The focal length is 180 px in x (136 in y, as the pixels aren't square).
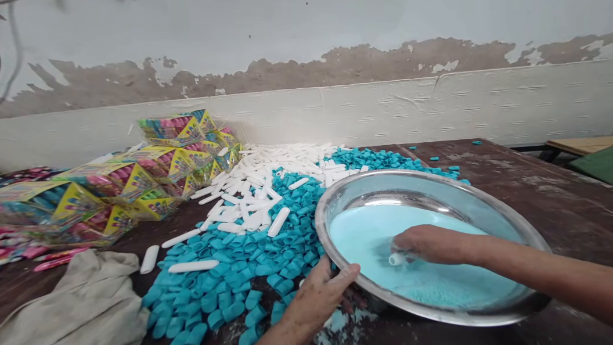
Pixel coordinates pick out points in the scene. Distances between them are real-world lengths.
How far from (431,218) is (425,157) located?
479mm

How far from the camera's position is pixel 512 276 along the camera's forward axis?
0.200m

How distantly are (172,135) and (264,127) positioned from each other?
387mm

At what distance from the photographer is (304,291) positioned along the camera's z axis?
9.36 inches

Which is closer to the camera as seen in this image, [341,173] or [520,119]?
[341,173]

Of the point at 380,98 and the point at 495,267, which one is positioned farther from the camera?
the point at 380,98

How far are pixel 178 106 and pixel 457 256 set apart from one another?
1101mm

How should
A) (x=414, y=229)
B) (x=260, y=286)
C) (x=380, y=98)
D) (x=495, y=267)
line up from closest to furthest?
(x=495, y=267) < (x=414, y=229) < (x=260, y=286) < (x=380, y=98)

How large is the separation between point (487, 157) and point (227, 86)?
1161mm

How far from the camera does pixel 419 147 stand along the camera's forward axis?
88.3cm

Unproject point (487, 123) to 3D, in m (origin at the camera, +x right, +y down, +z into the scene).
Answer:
(0.907, -0.324, 0.848)

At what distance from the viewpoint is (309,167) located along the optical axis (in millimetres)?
731

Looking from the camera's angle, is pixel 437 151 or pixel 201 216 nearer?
pixel 201 216

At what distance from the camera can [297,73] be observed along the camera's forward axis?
2.333 ft

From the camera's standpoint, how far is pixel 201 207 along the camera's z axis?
0.629 metres

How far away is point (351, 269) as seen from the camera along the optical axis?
25.5 cm

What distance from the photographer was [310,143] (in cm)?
93.3

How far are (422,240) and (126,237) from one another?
75.9 cm

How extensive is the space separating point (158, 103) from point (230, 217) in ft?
2.581

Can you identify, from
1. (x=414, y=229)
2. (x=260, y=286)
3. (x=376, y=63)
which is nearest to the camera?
(x=414, y=229)

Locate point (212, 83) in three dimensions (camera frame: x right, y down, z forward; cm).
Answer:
(-38.1, -48.0, 74.8)

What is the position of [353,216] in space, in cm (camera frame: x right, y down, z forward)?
(11.4, 13.9, 43.5)

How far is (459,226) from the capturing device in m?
0.371
